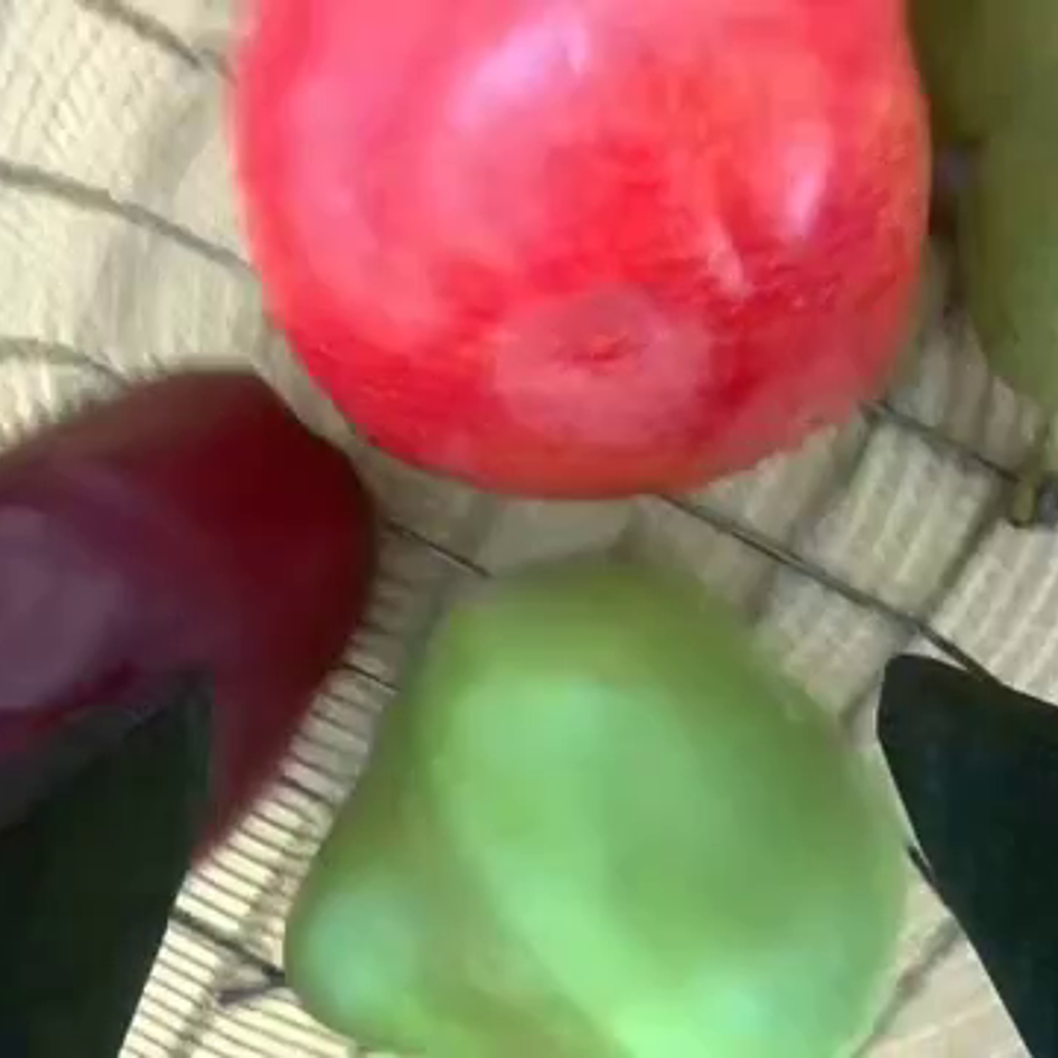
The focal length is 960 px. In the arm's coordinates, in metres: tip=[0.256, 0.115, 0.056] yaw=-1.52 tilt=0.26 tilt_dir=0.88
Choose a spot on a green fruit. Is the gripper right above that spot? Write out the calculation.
Green fruit: at (615, 809)
Where the gripper would land: (584, 583)
Offset right in the picture ≈ 0.008 m
Offset up in the picture ≈ -0.012 m
Picture right, in the arm's axes = (cos(yaw), sin(yaw)) = (cos(-1.52), sin(-1.52)) = (0.051, -0.999)
Picture up, in the arm's axes = (-sin(yaw), cos(yaw)) = (0.999, 0.051)
Move = offset right × picture right + offset up × picture up = 0.008 × (0.051, -0.999) + (-0.012) × (0.999, 0.051) = (-0.012, -0.009) m
Target = tip + move = (0.256, 0.115) + (-0.012, -0.009) = (0.244, 0.106) m
Length of the move = √((-0.012)² + (-0.009)²) = 0.015 m
Lined up (within 0.02 m)? 0.015 < 0.02, so yes
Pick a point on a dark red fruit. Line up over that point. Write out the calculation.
Dark red fruit: at (83, 592)
Where the gripper would land: (584, 583)
Offset right in the picture ≈ -0.058 m
Offset up in the picture ≈ 0.011 m
Picture right, in the arm's axes = (cos(yaw), sin(yaw)) = (cos(-1.52), sin(-1.52)) = (0.051, -0.999)
Picture up, in the arm's axes = (-sin(yaw), cos(yaw)) = (0.999, 0.051)
Move = offset right × picture right + offset up × picture up = -0.058 × (0.051, -0.999) + 0.011 × (0.999, 0.051) = (0.008, 0.059) m
Target = tip + move = (0.256, 0.115) + (0.008, 0.059) = (0.264, 0.174) m
Length of the move = √(0.008² + 0.059²) = 0.060 m
Already lined up (within 0.02 m)? 0.060 ≥ 0.02, so no
